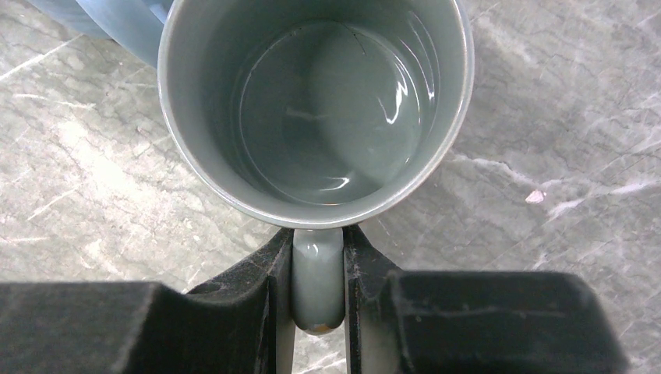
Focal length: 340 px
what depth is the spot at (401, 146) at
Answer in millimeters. 146 millimeters
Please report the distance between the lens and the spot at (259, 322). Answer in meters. 0.070 meters
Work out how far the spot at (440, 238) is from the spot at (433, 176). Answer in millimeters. 35 millimeters
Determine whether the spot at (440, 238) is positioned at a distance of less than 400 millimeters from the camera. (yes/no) yes
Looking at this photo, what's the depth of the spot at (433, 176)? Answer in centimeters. 19.1 centimeters
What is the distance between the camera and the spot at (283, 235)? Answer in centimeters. 12.0 centimeters
